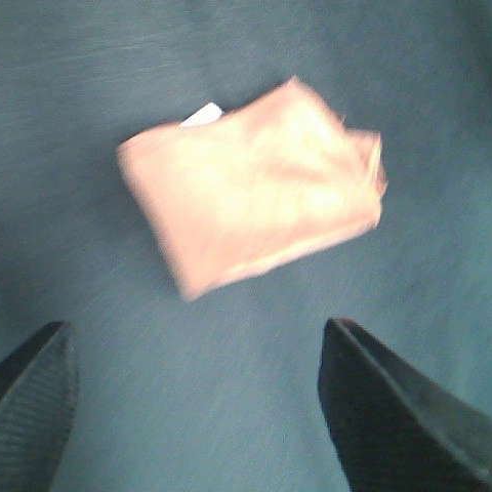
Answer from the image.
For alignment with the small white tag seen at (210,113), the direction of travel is right.
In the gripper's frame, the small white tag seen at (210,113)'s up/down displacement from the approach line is 1 centimetre up.
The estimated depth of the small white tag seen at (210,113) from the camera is 40 centimetres.
